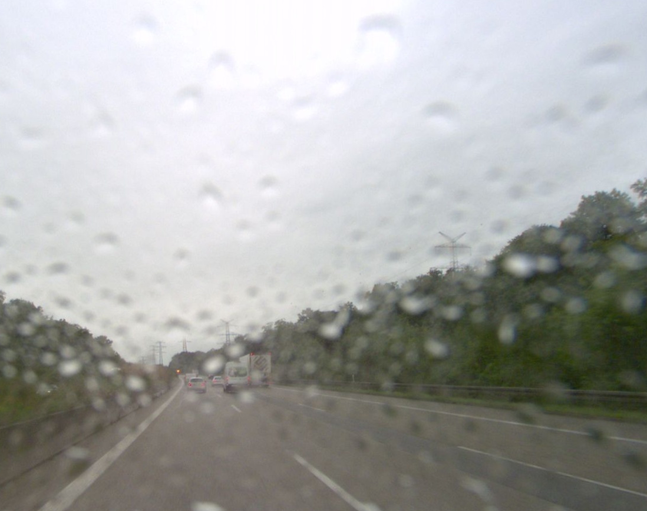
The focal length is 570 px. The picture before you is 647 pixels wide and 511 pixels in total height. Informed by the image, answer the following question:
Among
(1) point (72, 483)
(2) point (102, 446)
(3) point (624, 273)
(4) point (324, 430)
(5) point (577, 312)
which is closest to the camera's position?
(1) point (72, 483)

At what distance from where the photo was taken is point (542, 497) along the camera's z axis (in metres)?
7.17

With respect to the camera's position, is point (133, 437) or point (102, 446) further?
point (133, 437)

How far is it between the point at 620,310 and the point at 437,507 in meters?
20.8

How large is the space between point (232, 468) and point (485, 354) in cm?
2980

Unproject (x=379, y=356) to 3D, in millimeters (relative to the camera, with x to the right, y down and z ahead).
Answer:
(4645, 8917, 52255)

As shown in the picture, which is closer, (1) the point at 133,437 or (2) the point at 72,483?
(2) the point at 72,483

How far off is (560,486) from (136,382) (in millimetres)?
23240

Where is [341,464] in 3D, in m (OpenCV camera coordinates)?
(0.30, 3.46, 9.49)

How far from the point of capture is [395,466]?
9.38m

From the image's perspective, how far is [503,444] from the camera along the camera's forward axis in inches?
489

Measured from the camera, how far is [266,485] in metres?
7.42

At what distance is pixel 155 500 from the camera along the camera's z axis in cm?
621

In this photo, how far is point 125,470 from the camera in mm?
8337

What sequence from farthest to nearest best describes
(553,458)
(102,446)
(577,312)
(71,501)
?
(577,312), (102,446), (553,458), (71,501)

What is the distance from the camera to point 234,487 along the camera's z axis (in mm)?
7319

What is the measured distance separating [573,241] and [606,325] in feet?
221

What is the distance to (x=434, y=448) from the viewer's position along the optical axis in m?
11.7

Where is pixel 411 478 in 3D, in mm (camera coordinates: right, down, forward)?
(1204, 3088, 8054)

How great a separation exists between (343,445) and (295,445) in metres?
1.01

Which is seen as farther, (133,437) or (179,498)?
(133,437)

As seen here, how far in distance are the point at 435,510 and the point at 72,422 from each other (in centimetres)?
912

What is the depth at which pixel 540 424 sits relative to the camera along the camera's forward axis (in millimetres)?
16857
